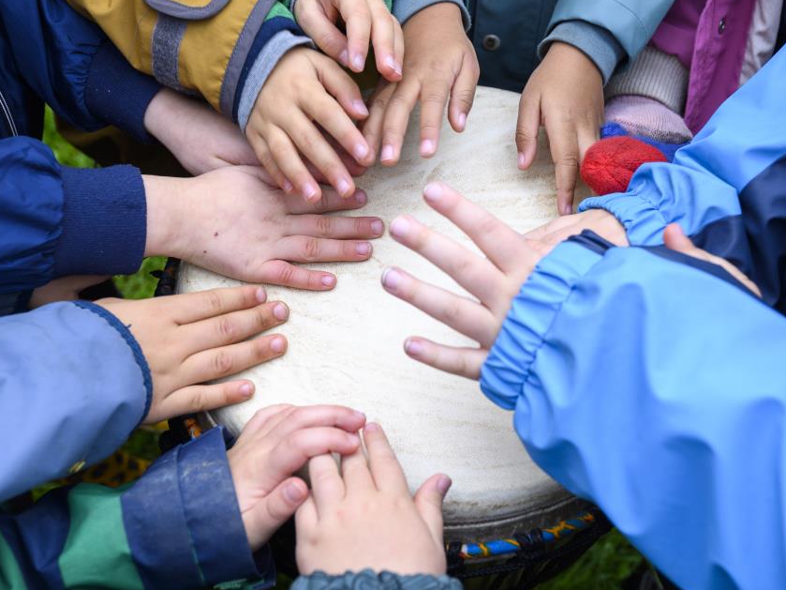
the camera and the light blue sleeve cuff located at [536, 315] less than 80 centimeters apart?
Yep.
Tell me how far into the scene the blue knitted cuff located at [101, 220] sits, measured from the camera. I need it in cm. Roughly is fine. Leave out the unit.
62
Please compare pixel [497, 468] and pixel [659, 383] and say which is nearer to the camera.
pixel [659, 383]
